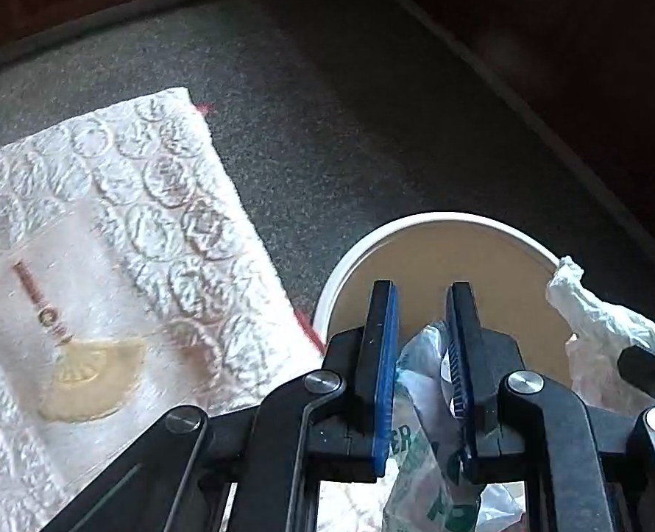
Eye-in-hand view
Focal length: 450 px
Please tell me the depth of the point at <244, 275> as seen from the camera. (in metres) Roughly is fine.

0.24 metres

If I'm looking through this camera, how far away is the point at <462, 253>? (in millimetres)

431 millimetres

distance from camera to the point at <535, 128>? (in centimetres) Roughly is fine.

112 centimetres

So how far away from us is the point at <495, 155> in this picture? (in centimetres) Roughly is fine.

108 centimetres

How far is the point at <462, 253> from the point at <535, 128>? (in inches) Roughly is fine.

35 inches

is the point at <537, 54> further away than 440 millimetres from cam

yep

